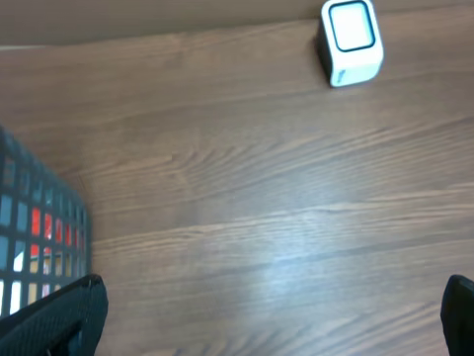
1. With 0.4 m more along my pointing direction, would I still be short of the basket near (20, 218)? Reply YES or NO.
NO
2. Left/right offset of the basket near (20, 218) with respect to the end effector? A rough figure will do. Answer in a sentence.
My estimate is 0.23 m left.
